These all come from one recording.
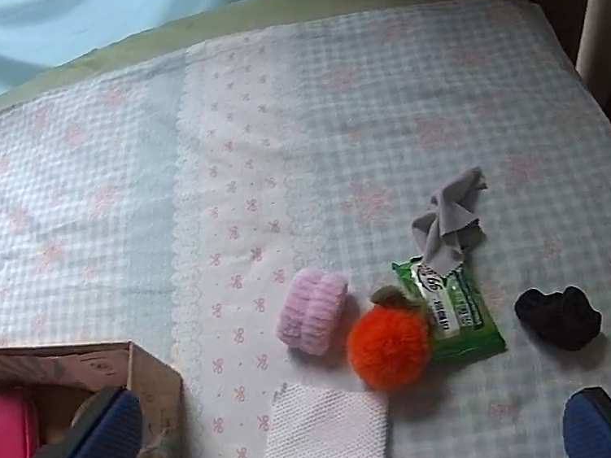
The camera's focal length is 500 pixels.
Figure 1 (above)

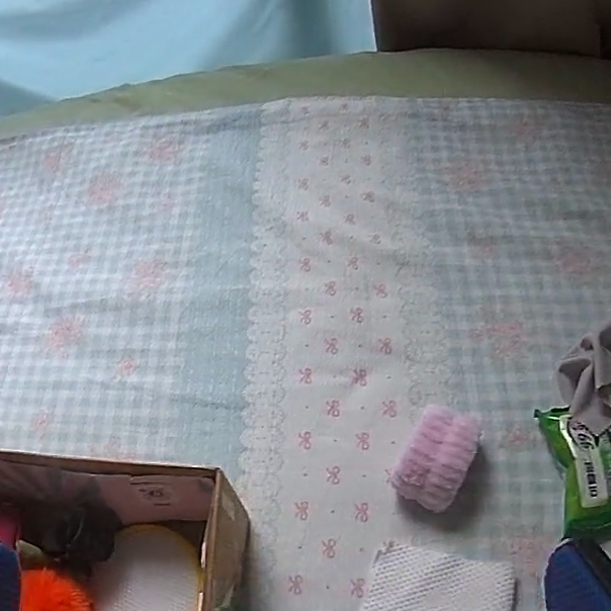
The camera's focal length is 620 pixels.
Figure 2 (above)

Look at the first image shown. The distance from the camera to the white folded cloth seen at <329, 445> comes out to forty-three centimetres.
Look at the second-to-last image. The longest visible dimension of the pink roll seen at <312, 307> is eight centimetres.
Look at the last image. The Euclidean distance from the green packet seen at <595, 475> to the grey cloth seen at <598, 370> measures nine centimetres.
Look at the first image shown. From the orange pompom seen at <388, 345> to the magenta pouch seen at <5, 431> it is forty-three centimetres.
